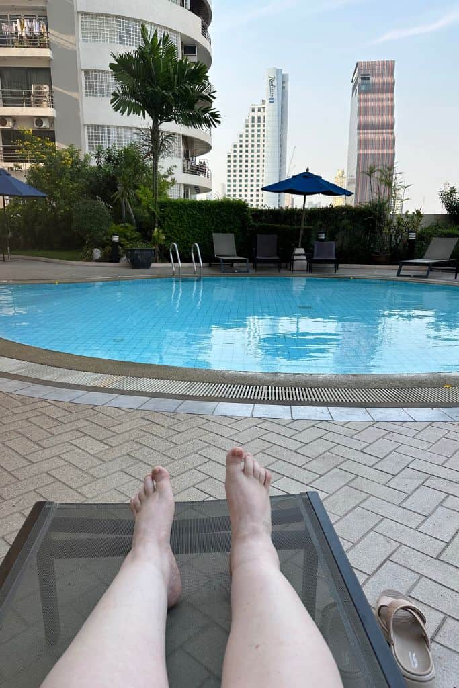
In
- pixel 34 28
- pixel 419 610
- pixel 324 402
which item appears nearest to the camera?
pixel 419 610

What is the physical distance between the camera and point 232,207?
44.4ft

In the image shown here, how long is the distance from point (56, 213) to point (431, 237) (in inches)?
478

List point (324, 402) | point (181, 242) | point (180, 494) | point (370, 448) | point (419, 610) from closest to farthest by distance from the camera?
point (419, 610) < point (180, 494) < point (370, 448) < point (324, 402) < point (181, 242)

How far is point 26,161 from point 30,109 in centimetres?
449

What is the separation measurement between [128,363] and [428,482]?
276 cm

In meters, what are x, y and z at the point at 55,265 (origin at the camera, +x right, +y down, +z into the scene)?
(-4.88, -2.19, 13.97)

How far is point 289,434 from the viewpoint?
8.86 ft

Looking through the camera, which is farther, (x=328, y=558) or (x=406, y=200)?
(x=406, y=200)

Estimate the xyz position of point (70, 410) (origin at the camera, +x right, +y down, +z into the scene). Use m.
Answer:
(-0.98, 0.41, 3.05)

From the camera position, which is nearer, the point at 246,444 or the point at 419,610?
the point at 419,610

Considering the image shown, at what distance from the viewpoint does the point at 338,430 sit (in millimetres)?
2768

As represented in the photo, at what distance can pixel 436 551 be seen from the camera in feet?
5.66

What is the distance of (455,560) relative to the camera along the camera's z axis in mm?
1686

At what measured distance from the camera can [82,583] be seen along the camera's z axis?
1176 mm

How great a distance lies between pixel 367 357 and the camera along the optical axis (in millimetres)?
5121

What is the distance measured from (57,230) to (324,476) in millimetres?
17331

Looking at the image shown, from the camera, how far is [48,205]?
1733 centimetres

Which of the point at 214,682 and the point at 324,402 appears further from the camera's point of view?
the point at 324,402

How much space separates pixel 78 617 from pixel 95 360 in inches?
133

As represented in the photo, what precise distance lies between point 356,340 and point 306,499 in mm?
4692

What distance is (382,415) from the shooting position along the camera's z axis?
300 cm

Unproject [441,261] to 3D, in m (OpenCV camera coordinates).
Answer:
(5.07, -1.97, 11.91)
